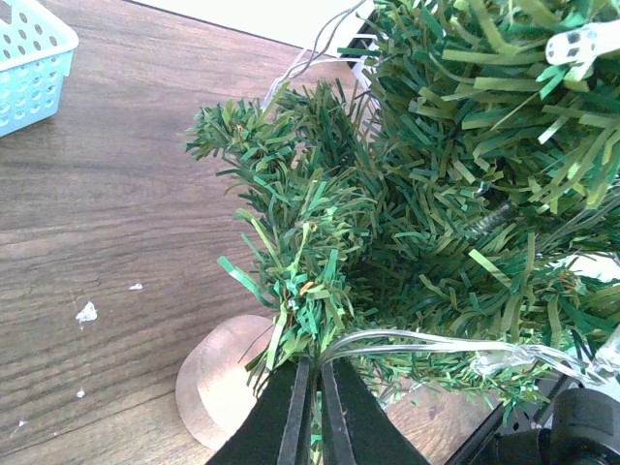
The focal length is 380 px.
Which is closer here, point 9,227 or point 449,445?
point 9,227

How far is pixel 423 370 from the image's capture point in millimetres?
193

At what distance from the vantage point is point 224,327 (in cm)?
28.9

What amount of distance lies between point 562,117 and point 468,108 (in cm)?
2.0

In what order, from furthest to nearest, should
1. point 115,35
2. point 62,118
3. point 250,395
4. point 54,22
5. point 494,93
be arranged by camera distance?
point 115,35, point 62,118, point 54,22, point 250,395, point 494,93

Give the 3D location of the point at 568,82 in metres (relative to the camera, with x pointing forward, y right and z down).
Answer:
(0.060, 0.041, -0.025)

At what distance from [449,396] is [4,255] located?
468 mm

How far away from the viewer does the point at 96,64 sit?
43.3 centimetres

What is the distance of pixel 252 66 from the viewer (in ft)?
2.028

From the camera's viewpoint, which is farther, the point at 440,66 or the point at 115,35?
the point at 115,35

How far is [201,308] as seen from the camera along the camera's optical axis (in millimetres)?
343

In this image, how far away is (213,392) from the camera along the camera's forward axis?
0.259 metres

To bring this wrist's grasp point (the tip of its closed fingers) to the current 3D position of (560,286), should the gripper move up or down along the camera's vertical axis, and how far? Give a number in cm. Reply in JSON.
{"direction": "up", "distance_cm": 2.2}

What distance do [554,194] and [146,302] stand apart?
31.3 cm

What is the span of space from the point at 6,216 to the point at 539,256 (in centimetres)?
35.9

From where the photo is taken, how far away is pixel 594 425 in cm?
34.5

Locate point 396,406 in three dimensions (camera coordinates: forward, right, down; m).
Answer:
(0.405, 0.089, 0.183)

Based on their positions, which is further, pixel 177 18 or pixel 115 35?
pixel 177 18

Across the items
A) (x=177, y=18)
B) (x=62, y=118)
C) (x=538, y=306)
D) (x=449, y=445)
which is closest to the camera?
(x=538, y=306)

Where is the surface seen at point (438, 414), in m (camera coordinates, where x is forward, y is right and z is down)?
(0.431, 0.142, 0.204)

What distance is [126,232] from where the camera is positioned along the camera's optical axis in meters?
0.343

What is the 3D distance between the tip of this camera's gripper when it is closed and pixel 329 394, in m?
0.024

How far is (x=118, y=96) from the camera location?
0.426 meters

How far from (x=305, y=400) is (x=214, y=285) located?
0.307m

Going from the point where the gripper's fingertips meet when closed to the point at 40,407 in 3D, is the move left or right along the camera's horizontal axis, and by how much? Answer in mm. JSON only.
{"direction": "left", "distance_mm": 179}

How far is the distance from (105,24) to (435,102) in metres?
0.547

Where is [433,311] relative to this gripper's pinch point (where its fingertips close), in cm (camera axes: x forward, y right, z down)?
(2.9, 3.8, -1.0)
